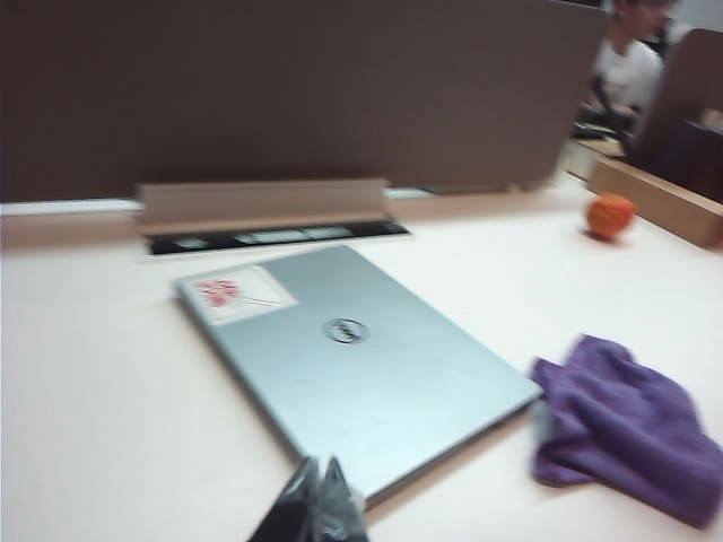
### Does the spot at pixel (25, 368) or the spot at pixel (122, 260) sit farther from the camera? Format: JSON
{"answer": "spot at pixel (122, 260)"}

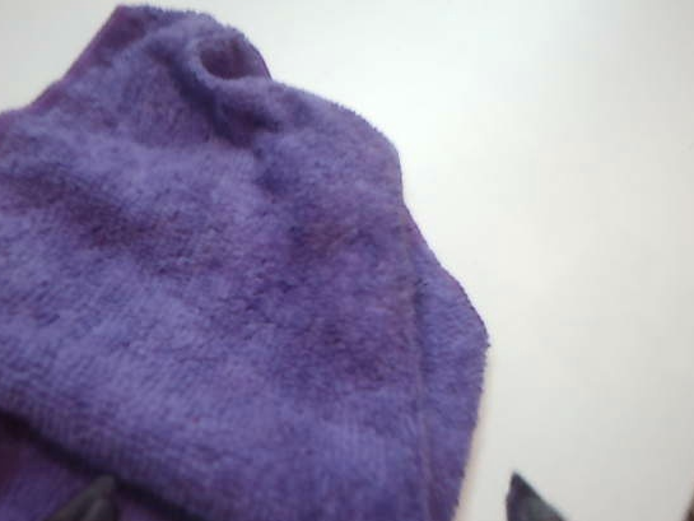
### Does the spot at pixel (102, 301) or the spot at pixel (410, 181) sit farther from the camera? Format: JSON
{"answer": "spot at pixel (410, 181)"}

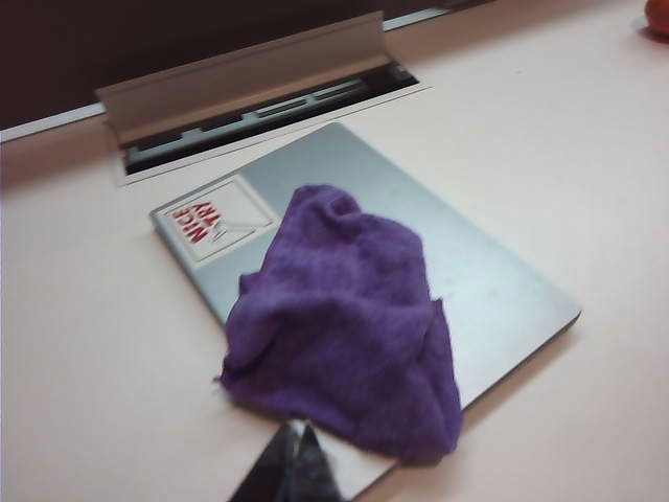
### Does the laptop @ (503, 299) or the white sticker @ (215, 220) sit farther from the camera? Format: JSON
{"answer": "white sticker"}

